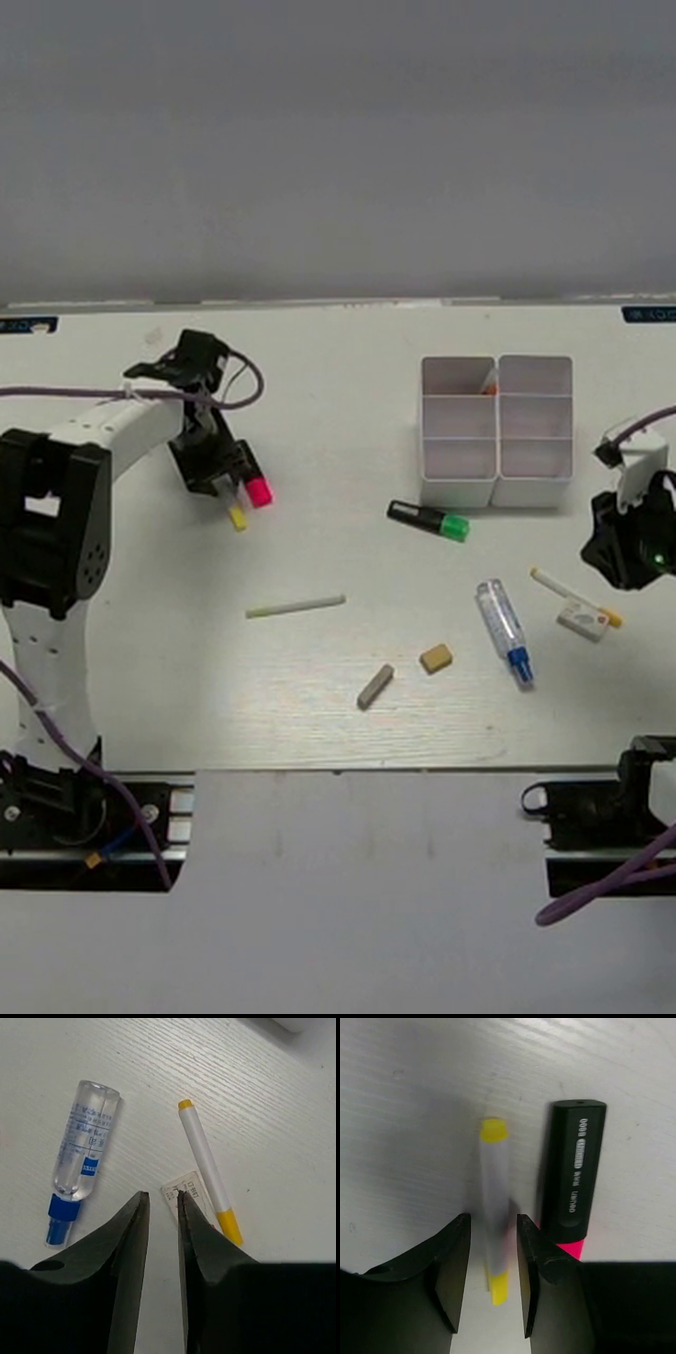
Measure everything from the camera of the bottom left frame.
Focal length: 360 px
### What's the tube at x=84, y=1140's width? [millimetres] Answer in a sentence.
The tube at x=84, y=1140 measures 32 millimetres across.

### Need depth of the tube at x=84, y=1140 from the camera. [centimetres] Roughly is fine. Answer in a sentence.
Measured from the camera, the tube at x=84, y=1140 is 27 centimetres away.

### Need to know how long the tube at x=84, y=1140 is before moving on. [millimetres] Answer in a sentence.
The maximum extent of the tube at x=84, y=1140 is roughly 130 millimetres.

